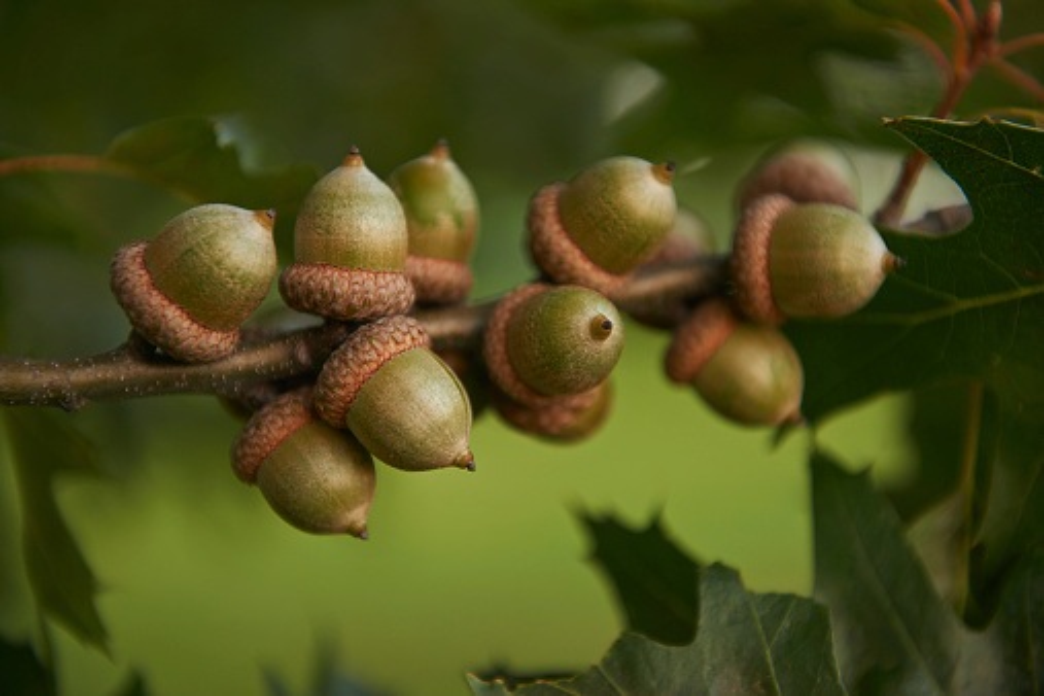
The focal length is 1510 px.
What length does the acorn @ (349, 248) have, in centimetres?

2.3 cm

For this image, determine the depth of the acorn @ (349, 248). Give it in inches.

7.9 in

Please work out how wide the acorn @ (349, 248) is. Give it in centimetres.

1.5 cm

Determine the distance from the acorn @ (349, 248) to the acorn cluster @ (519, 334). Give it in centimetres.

2.7 cm

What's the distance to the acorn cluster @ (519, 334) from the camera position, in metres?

0.210 m

